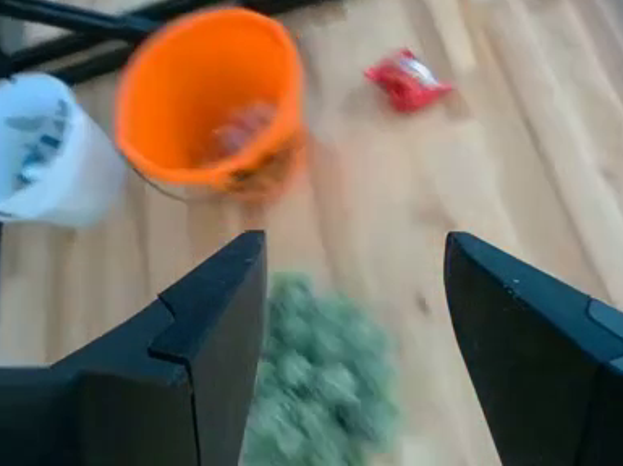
Prompt: Please report the left/right offset of the small red sweet near (410, 84) from the gripper. In centimeters, please. Digits only. Count right as positive.
Response: +7.8

